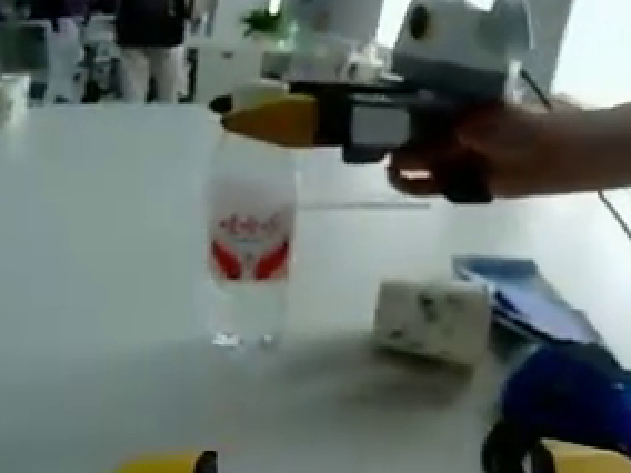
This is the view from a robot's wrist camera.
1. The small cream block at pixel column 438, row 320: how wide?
0.056 m
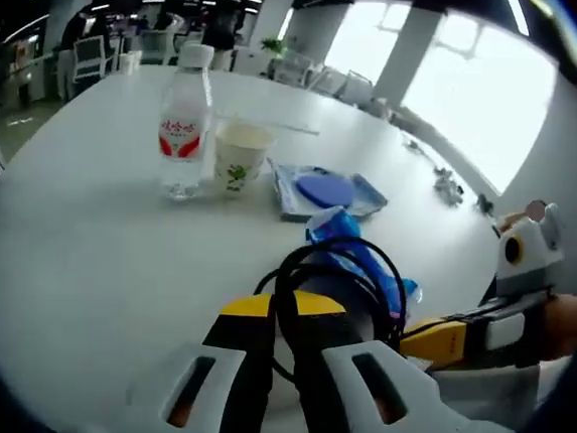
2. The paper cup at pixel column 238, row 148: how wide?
0.058 m
